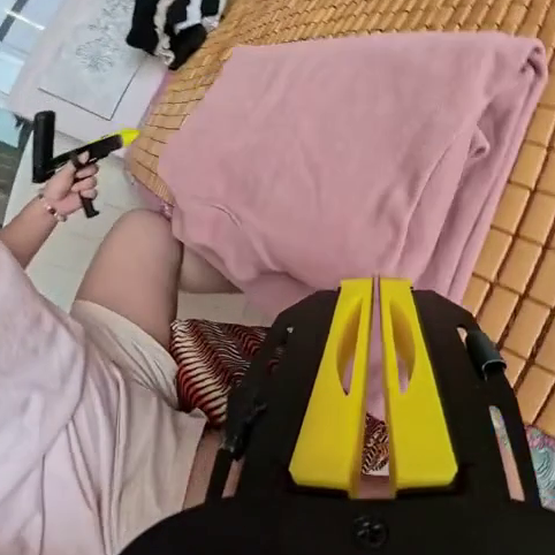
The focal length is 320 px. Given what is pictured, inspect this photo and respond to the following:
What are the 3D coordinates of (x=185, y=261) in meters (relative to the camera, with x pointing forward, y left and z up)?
(0.768, 0.218, 0.036)

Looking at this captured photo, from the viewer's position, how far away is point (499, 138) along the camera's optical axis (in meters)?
0.203

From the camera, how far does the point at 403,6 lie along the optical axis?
0.345m

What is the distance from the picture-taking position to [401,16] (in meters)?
0.342

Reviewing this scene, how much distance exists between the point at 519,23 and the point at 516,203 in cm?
23.1

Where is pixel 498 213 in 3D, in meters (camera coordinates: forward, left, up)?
(0.208, -0.168, 0.052)

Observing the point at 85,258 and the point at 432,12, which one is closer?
the point at 432,12

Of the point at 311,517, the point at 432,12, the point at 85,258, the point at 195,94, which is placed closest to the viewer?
the point at 311,517

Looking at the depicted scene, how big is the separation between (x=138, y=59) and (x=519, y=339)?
58.53 inches

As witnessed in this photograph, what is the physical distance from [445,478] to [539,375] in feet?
0.609

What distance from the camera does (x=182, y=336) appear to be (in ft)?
1.884

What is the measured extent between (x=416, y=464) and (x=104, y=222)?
1.682 meters

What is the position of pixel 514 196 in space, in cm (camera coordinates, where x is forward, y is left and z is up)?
(19.9, -17.9, 6.6)

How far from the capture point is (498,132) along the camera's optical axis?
0.204 meters

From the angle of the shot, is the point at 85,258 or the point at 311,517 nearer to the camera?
the point at 311,517

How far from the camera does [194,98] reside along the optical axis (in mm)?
782

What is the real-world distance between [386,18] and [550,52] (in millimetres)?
260

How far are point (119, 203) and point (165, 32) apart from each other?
30.98 inches

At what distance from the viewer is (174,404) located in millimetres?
493

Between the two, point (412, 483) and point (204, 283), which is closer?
point (412, 483)

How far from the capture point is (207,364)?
0.516 metres

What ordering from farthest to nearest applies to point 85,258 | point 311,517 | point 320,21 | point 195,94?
1. point 85,258
2. point 195,94
3. point 320,21
4. point 311,517

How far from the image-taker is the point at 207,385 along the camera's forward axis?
0.475 metres
